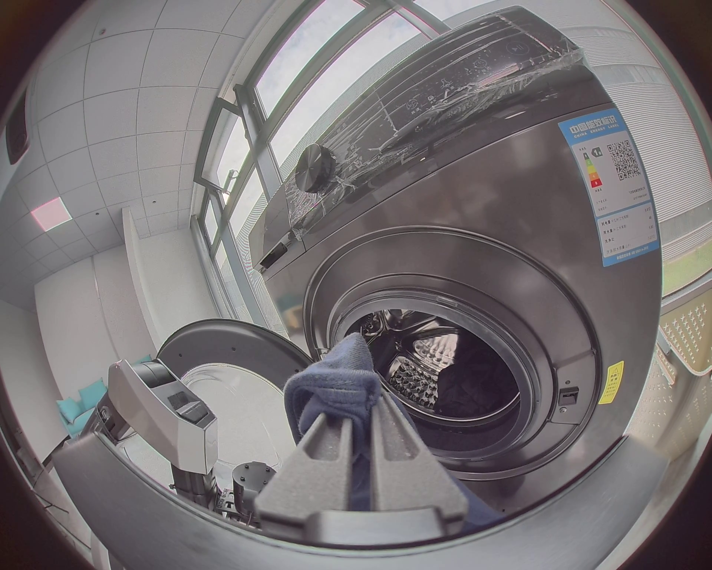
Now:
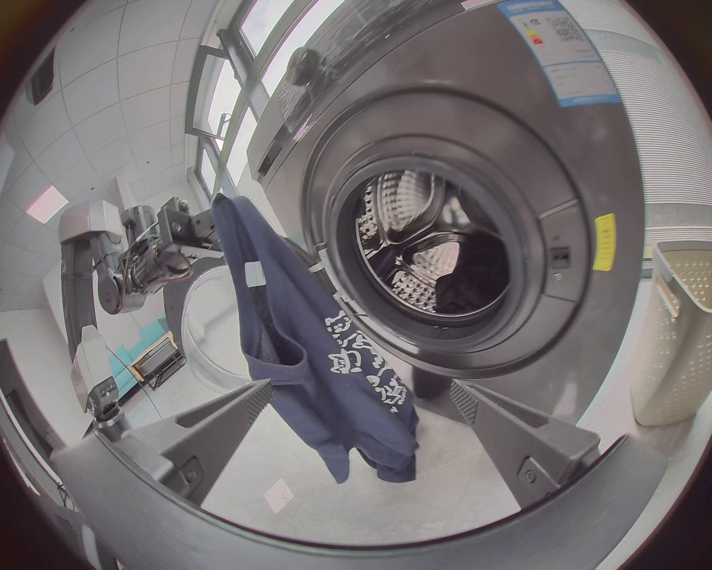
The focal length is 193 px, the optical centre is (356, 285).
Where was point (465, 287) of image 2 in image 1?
[468, 385]
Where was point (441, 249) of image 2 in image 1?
[443, 339]
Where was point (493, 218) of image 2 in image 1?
[508, 367]
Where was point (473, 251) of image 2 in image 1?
[476, 348]
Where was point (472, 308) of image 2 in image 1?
[476, 409]
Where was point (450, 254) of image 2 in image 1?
[451, 344]
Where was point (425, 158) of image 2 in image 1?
[446, 306]
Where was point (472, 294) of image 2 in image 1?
[476, 392]
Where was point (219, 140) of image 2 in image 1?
[225, 194]
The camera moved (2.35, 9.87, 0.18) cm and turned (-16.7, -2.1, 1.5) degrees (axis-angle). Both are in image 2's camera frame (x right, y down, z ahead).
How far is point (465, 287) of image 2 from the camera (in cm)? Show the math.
Same point in image 1: (468, 385)
Lens distortion: too large to triangulate
Depth by eye ≈ 38.7 cm
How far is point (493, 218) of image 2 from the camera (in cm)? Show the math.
Same point in image 1: (508, 367)
Lens distortion: too large to triangulate
Depth by eye ≈ 16.3 cm
